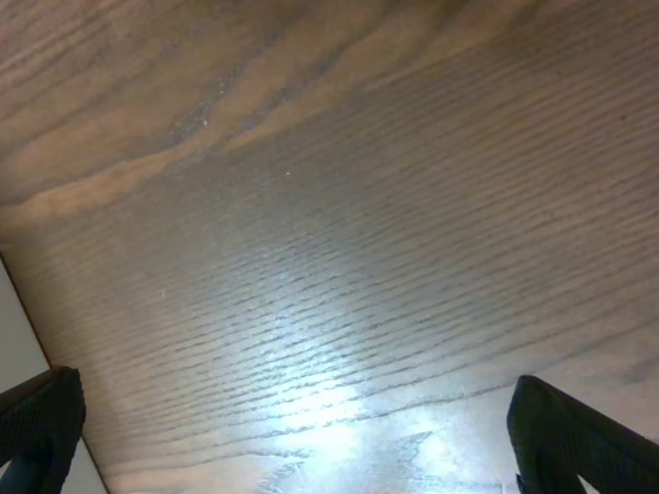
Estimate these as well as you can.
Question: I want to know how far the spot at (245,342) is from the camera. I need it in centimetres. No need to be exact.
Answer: 24 centimetres

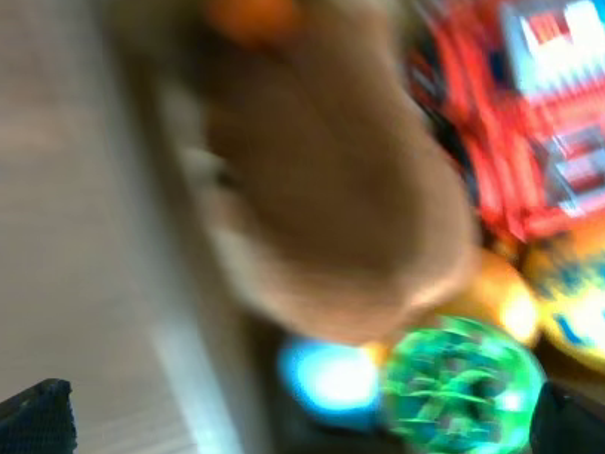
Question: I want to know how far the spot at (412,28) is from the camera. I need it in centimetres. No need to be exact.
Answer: 22 centimetres

